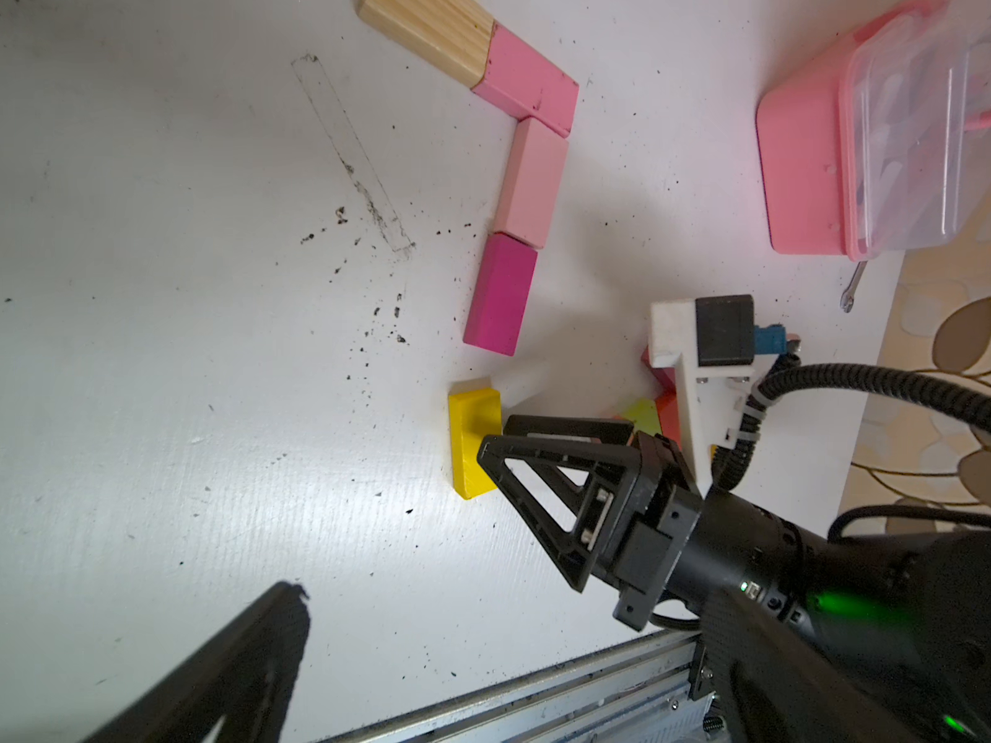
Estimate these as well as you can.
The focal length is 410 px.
Query: What's the image-vertical offset of the plain wood block @ x=432, y=36 from the gripper's line in the wrist camera in centimeters?
Result: Target offset 13.1 cm up.
Query: Is the plain wood block @ x=432, y=36 to the gripper's left or to its right?
Result: Left, that's it.
Query: What is the full left/right, up/down, forward/back move of the jaws toward the pale pink block @ x=531, y=184 in centimeters?
Result: Approximately 1.3 cm right, 7.0 cm up and 19.0 cm forward.
Query: Along the approach axis, how far is the plain wood block @ x=432, y=36 ahead of the jaws in centimeters?
Result: Approx. 17.5 cm.
